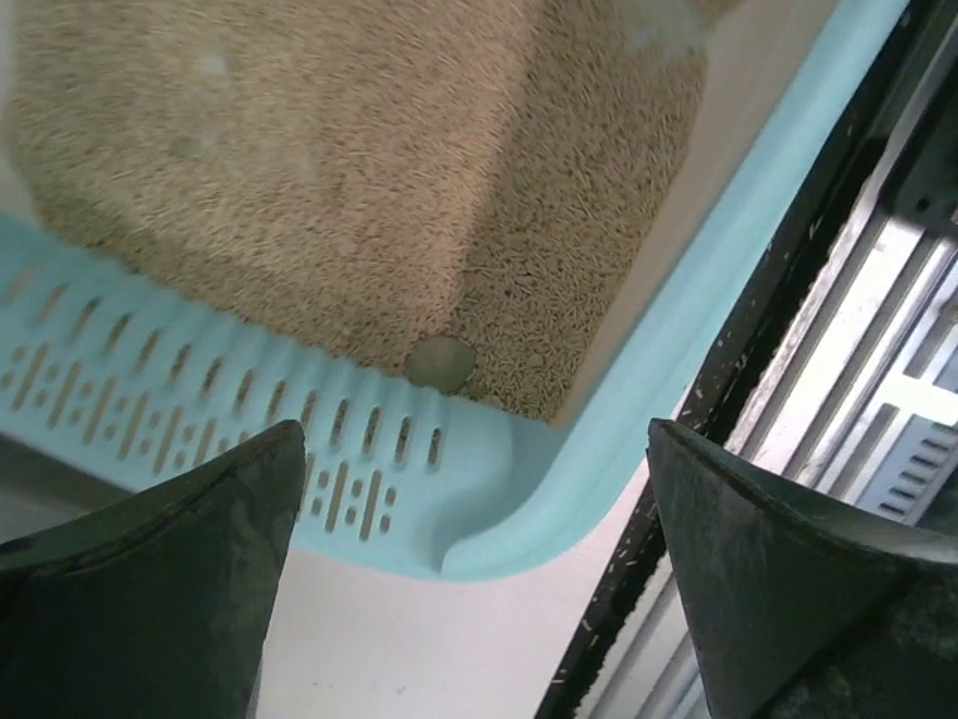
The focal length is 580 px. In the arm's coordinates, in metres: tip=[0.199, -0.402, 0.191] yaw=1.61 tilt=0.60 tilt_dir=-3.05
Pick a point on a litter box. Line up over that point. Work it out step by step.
Litter box: at (135, 382)
Spot straight below the gripper: (491, 309)
Offset right in the picture: about -0.137 m
Offset up in the picture: about -0.010 m
Picture right, in the arm's axes = (cos(yaw), sin(yaw)) = (cos(1.61), sin(1.61)) = (-0.039, 0.999)
Picture up, in the arm's axes = (-sin(yaw), cos(yaw)) = (-0.999, -0.039)
Move = offset right * picture right + offset up * picture up = -0.137 * (-0.039, 0.999) + (-0.010) * (-0.999, -0.039) = (0.015, -0.136) m
Target = tip + move = (0.199, -0.402) + (0.015, -0.136) = (0.214, -0.538) m
Distance to move = sqrt(0.015^2 + (-0.136)^2) = 0.137 m
Lined up before moving (within 0.02 m)? 0.137 >= 0.02, so no
